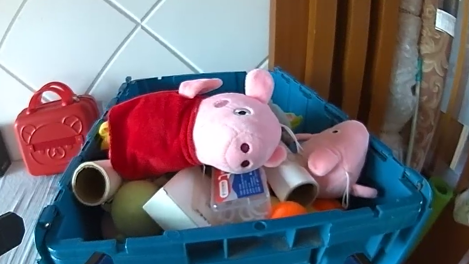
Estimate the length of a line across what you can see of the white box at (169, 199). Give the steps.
Real size ≈ 6.3 cm
Endpoints: (144, 203), (209, 195)
Apparent size = sqrt((209 - 144)^2 + (203 - 195)^2) = 65 px
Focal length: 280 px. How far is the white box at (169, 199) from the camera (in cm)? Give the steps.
Depth = focal length * real size / apparent size = 280 * 6.3 / 65 = 27.1 cm
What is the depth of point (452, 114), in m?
0.994
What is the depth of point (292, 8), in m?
0.753
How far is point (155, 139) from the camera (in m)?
0.264
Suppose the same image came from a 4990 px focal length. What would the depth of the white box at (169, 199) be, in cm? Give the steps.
Depth = focal length * real size / apparent size = 4990 * 6.3 / 65 = 483.6 cm
